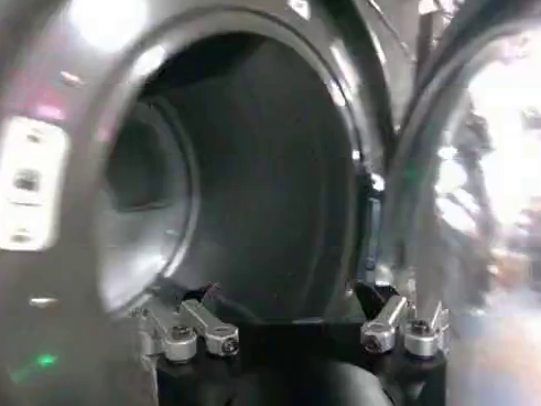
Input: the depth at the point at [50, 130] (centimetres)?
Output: 23.9 cm
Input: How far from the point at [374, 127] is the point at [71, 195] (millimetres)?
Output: 433 mm
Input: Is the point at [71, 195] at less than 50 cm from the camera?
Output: yes
